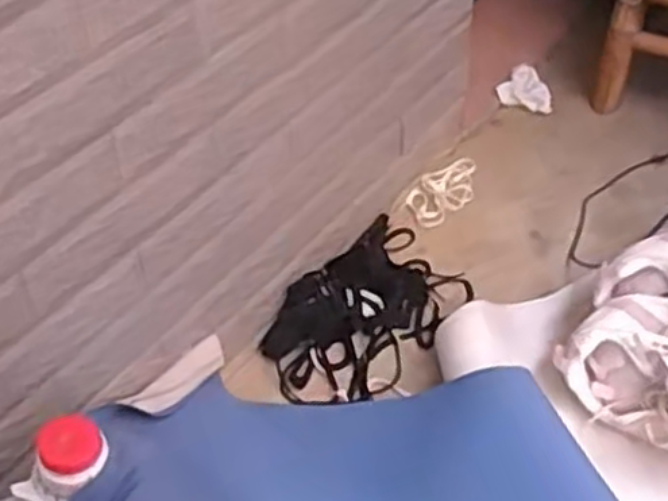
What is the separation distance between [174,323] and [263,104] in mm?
247

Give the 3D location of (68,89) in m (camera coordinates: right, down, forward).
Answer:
(-0.208, -0.126, 0.692)

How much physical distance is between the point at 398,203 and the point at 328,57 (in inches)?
13.67

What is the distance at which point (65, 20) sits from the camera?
667mm

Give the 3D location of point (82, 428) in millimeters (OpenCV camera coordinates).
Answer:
(-170, 121, 597)

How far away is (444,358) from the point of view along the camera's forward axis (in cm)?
100.6

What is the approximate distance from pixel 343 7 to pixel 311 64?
7.7 cm

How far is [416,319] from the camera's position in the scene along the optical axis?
115.6 cm

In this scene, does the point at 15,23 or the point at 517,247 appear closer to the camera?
the point at 15,23

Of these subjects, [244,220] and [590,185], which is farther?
[590,185]

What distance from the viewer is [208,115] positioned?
2.798ft

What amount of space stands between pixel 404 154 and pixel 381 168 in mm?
56

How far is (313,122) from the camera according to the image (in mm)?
1028

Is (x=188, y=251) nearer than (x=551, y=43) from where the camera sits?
Yes

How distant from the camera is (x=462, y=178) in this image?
53.51 inches

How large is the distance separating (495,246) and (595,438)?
33.6 centimetres

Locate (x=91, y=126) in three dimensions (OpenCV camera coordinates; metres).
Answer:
(-0.199, -0.102, 0.727)

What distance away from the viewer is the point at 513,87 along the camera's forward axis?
1.506 m

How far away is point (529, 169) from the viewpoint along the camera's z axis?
1414 mm

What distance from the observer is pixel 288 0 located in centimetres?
90.7

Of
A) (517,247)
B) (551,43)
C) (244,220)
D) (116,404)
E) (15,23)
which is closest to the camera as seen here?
(15,23)

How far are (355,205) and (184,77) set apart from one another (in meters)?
0.443

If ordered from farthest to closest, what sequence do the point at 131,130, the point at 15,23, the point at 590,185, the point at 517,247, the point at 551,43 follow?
1. the point at 551,43
2. the point at 590,185
3. the point at 517,247
4. the point at 131,130
5. the point at 15,23
